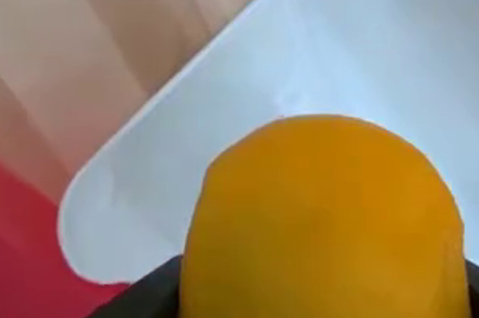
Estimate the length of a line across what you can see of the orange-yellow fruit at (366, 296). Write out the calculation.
Physical size ≈ 4.7 cm
Edges: (180, 296), (468, 296)
Apparent size = 468 − 180 = 288 px
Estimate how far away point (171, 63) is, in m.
0.213
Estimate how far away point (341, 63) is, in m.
0.226
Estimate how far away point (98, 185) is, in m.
0.146
